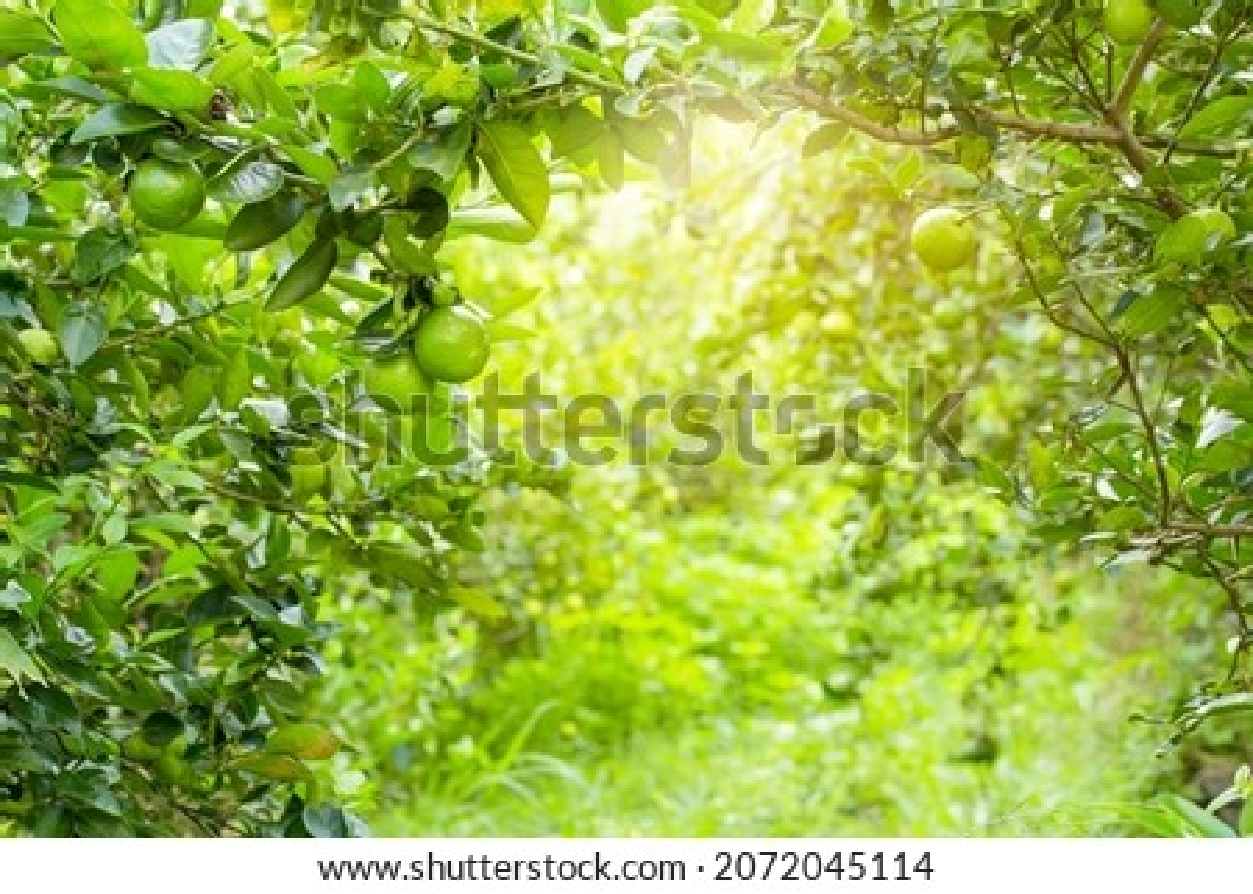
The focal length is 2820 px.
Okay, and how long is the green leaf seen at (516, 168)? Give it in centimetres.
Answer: 7cm
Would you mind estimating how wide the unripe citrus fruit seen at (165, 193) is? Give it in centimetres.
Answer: 5cm
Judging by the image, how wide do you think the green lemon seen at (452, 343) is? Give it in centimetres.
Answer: 5cm
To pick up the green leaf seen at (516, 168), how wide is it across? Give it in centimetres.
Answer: 3cm
